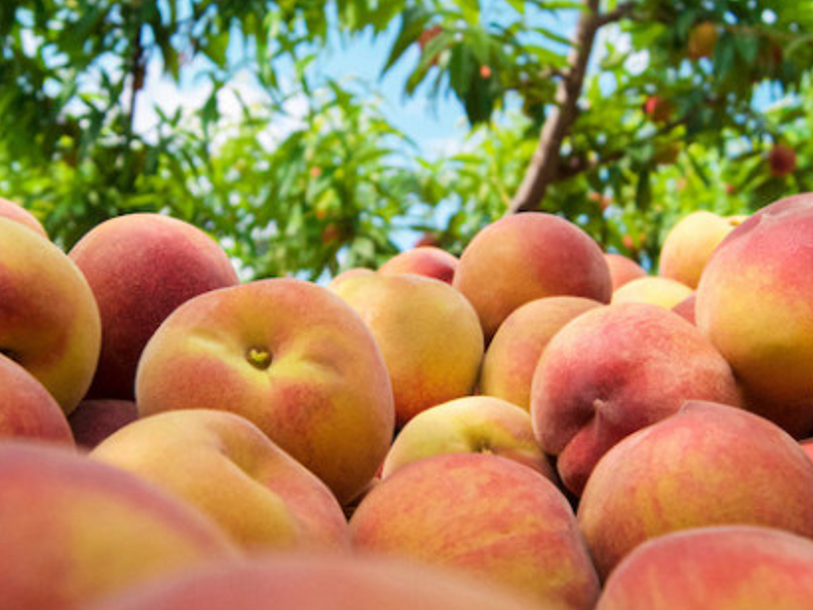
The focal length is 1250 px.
farther from camera: the peach @ (702, 482) or the ripe peach @ (278, 373)? Tell me briefly.
=> Probably the ripe peach.
How far is the ripe peach @ (278, 373) away from the peach @ (702, 482) in centimetres? Round it. Tell me briefly.
=> About 13 centimetres apart.
What is the length of the ripe peach @ (278, 373) at its widest or tallest, whichever is longer in centimetres? Round it. Tell me briefly.
=> Maybe 8 centimetres.
